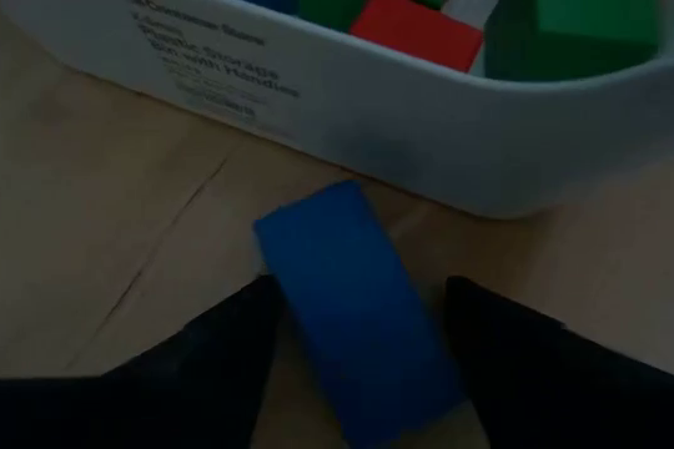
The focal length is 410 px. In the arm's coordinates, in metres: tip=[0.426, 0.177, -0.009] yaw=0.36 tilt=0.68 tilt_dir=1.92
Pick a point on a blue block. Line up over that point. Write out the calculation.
Blue block: at (356, 312)
Going straight down, the gripper lands at: (363, 295)
Offset right in the picture ≈ -0.003 m
Offset up in the picture ≈ -0.006 m
Picture right, in the arm's axes = (cos(yaw), sin(yaw)) = (cos(0.36), sin(0.36)) = (0.936, 0.352)
Picture up, in the arm's axes = (-sin(yaw), cos(yaw)) = (-0.352, 0.936)
Move = offset right × picture right + offset up × picture up = -0.003 × (0.936, 0.352) + (-0.006) × (-0.352, 0.936) = (-0.001, -0.007) m
Goal = tip + move = (0.426, 0.177) + (-0.001, -0.007) = (0.425, 0.170) m
Distance to move = √((-0.001)² + (-0.007)²) = 0.007 m
Lined up to begin with (within 0.02 m)? 0.007 < 0.02, so yes
